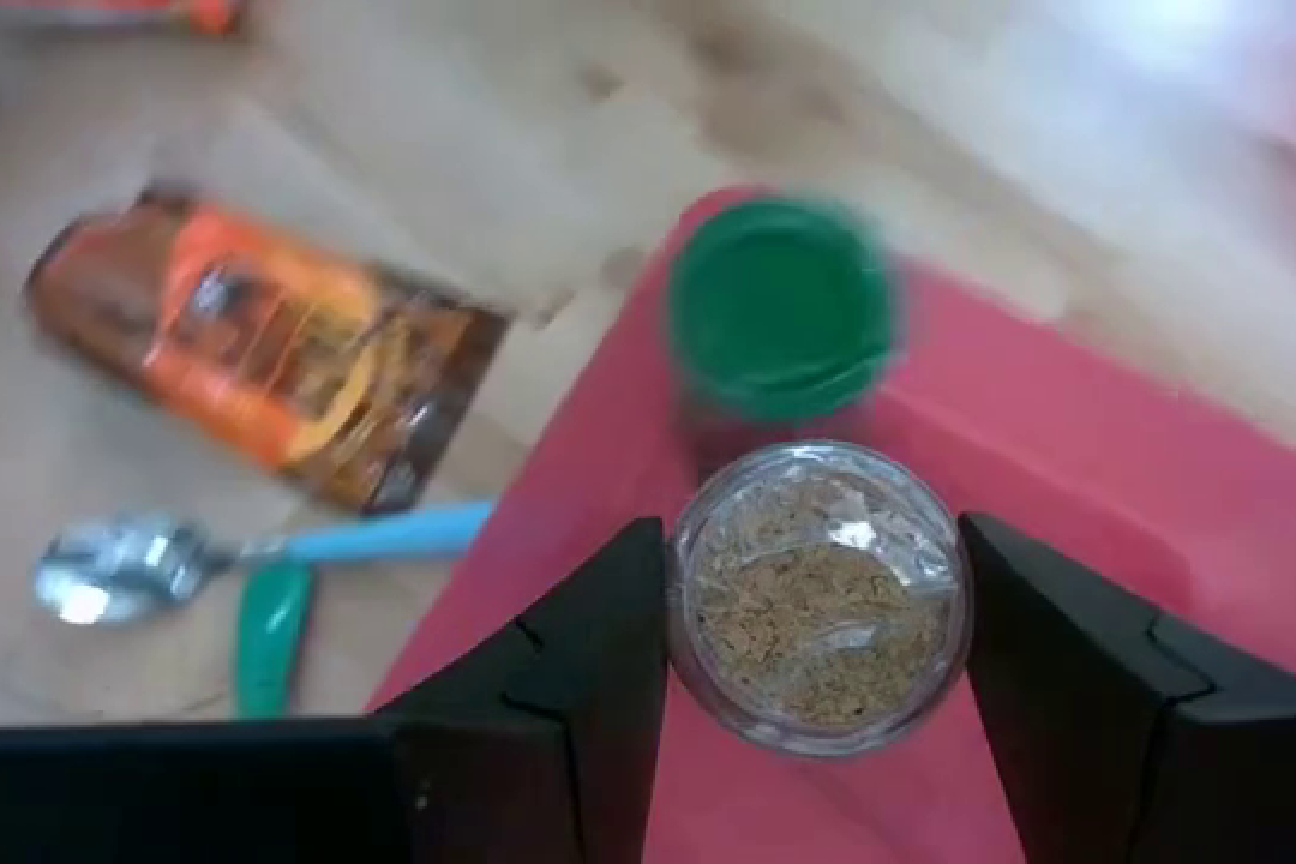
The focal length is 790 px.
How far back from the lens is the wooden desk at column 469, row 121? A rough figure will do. 28 cm
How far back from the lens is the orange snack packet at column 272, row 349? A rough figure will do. 24 cm
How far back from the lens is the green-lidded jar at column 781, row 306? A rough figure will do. 14 cm
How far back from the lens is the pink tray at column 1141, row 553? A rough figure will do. 24 cm
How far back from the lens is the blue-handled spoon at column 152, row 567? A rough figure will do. 23 cm
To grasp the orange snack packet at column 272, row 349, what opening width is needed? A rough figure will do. 7 cm
